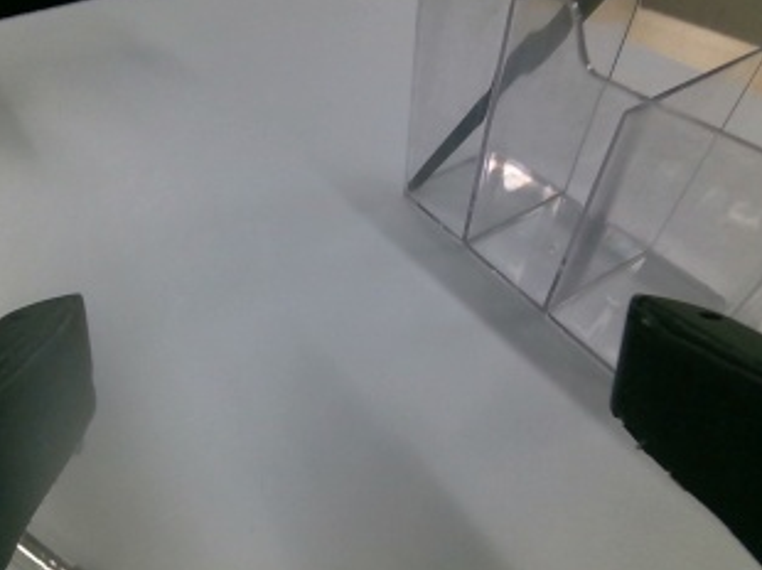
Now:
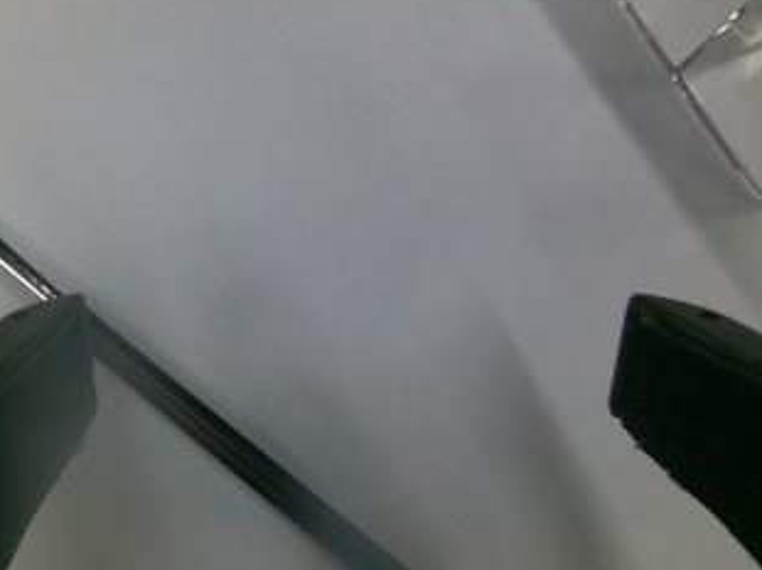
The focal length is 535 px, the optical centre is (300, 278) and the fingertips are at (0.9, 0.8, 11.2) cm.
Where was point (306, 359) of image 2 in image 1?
out of view
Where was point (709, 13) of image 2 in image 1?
[546, 269]
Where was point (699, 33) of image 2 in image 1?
[546, 281]
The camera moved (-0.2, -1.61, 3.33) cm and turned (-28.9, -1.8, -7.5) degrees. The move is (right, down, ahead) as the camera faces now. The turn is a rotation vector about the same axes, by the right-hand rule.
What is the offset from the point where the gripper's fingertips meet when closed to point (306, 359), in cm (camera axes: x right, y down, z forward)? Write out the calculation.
Match in image 1: out of view, so can't triangulate
Estimated depth: about 12.9 cm
Right of the camera = (x - centre x) * depth / focal length = (306 - 300) * 12.9 / 535 = 0.1 cm
Down from the camera = (y - centre y) * depth / focal length = (359 - 278) * 12.9 / 535 = 2.0 cm
Offset = (right, down, depth) - fingertips = (0.1, 2.0, 12.9) - (0.9, 0.8, 11.2) = (-0.8, 1.2, 1.7) cm
Between the fingers? maybe
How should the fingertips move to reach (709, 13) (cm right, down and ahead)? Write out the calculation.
Match in image 1: (546, 269)
Lens distortion: small
Corrected for the turn = (546, 269) rotated by (28.9, 1.8, 7.5) degrees = (620, 11)
Disparity in x = 620 - 709 = -89 px
Pixels from centre = 620 - 300 = 320 px
Depth = (focal length * move right - pixels from centre * move ahead) / disparity = (535 * (-0.2) - 320 * 3.33) / (-89) = (-107 - 1065.6) / (-89) = -1172.6 / (-89) = 13.2 cm
Right of the camera: about 10.2 cm
Down from the camera: about -6.6 cm
Offset = (right, down, depth) - fingertips = (10.2, -6.6, 13.2) - (0.9, 0.8, 11.2) = (9.3, -7.4, 2.0) cm
Between the fingers? no
